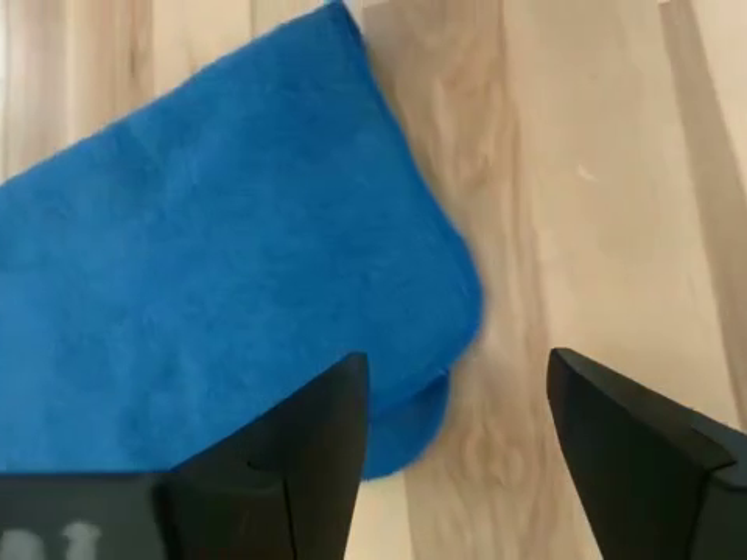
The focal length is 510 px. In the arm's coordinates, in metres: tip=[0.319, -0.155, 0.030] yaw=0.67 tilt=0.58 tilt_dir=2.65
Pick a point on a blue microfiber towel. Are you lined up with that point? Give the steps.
Blue microfiber towel: pixel (226, 246)
Where the gripper would land: (478, 374)
Error right in the image ~ -0.081 m
Error up in the image ~ 0.041 m
Image right, in the arm's axes = (cos(yaw), sin(yaw)) = (cos(0.67), sin(0.67)) = (0.784, 0.621)
Image up, in the arm's axes = (-sin(yaw), cos(yaw)) = (-0.621, 0.784)
Move = error right * image right + error up * image up = -0.081 * (0.784, 0.621) + 0.041 * (-0.621, 0.784) = (-0.089, -0.018) m
Goal = tip + move = (0.319, -0.155) + (-0.089, -0.018) = (0.230, -0.173) m
Length of the move = sqrt((-0.089)**2 + (-0.018)**2) = 0.091 m
Lined up (within 0.02 m)? 0.091 >= 0.02, so no
